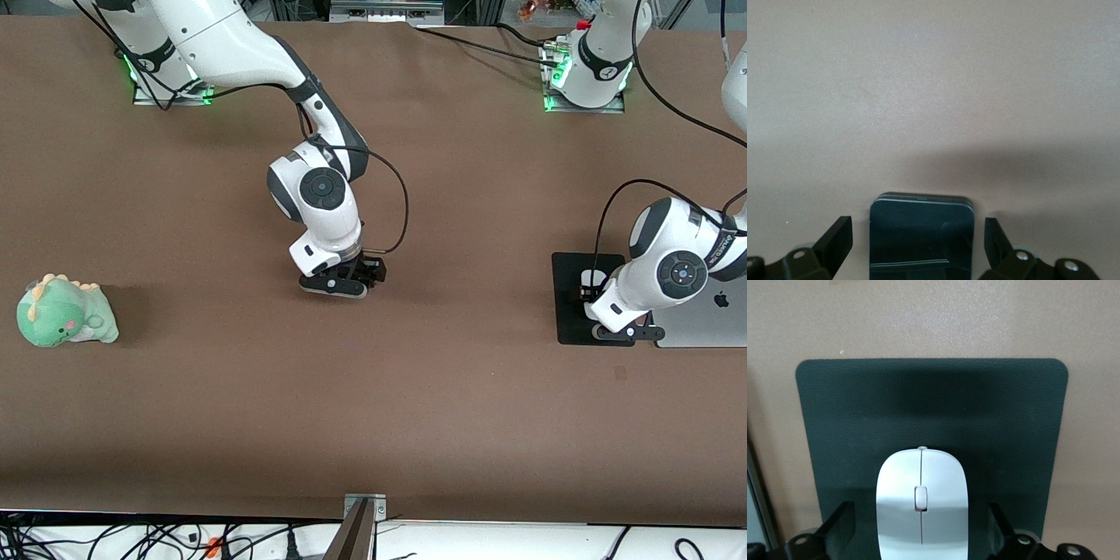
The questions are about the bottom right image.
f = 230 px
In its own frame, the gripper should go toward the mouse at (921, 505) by 0.2 centimeters to the right and 1.5 centimeters up.
